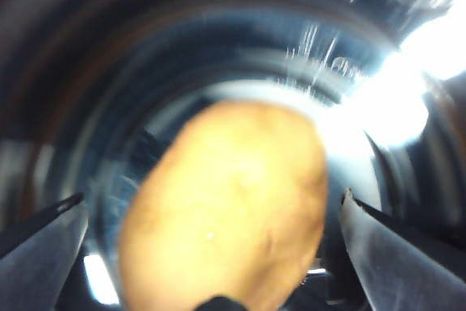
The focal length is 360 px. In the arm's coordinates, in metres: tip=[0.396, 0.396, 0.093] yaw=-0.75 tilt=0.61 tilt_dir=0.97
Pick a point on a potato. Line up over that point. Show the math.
Potato: pixel (224, 211)
Where the gripper would land: (214, 203)
Offset right in the picture ≈ 0.006 m
Offset up in the picture ≈ -0.004 m
Picture right, in the arm's axes = (cos(yaw), sin(yaw)) = (cos(-0.75), sin(-0.75)) = (0.732, -0.682)
Picture up, in the arm's axes = (-sin(yaw), cos(yaw)) = (0.682, 0.732)
Move = offset right * picture right + offset up * picture up = 0.006 * (0.732, -0.682) + (-0.004) * (0.682, 0.732) = (0.002, -0.007) m
New position = tip + move = (0.396, 0.396) + (0.002, -0.007) = (0.398, 0.389) m
Length of the move = sqrt(0.002^2 + (-0.007)^2) = 0.007 m
Lined up before the move (within 0.02 m)? 0.007 < 0.02, so yes
